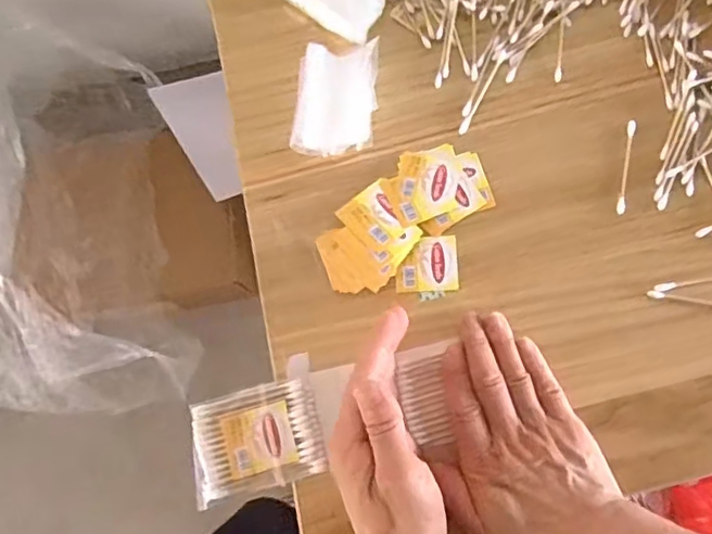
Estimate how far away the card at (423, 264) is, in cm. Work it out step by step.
Edges: (395, 276), (459, 276)
Physical span: about 4.5 cm
Span in the image = 459 - 395 = 64 px
Focal length: about 620 px
Depth = focal length * physical span / span in the image = 620 * 4.5 / 64 = 43.6 cm
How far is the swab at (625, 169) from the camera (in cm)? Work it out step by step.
Edges: (632, 119), (619, 215)
Physical span: about 7.2 cm
Span in the image = sqrt((632 - 619)^2 + (215 - 119)^2) = 97 px
Depth = focal length * physical span / span in the image = 620 * 7.2 / 97 = 46.0 cm
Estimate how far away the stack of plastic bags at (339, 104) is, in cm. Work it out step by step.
Edges: (354, 48), (339, 155)
Physical span: about 8.0 cm
Span in the image = sqrt((354 - 339)^2 + (155 - 48)^2) = 108 px
Depth = focal length * physical span / span in the image = 620 * 8.0 / 108 = 45.9 cm
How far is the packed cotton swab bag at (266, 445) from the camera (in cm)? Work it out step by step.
Edges: (193, 459), (318, 420)
Physical span: about 8.6 cm
Span in the image = sqrt((318 - 193)^2 + (459 - 420)^2) = 131 px
Depth = focal length * physical span / span in the image = 620 * 8.6 / 131 = 40.7 cm
